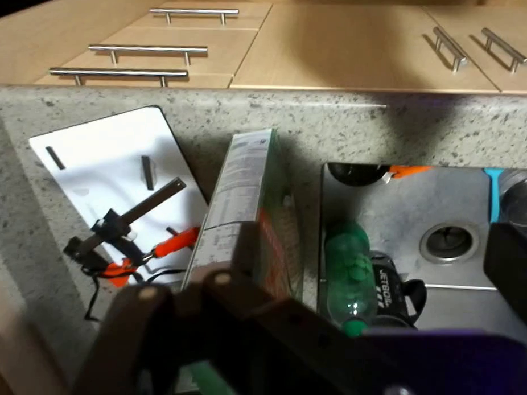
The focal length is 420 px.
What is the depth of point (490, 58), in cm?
75.0
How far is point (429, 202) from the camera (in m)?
0.782
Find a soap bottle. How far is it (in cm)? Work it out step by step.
Pixel: (349, 270)
Edge pixels: (327, 280), (374, 277)
Size in pixels = sqrt((374 - 327)**2 + (280 - 277)**2) = 47 px
Real size ~ 8.0 cm
Depth = focal length * real size / size in pixels = 420 * 8.0 / 47 = 71.5 cm
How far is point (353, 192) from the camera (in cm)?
78.0
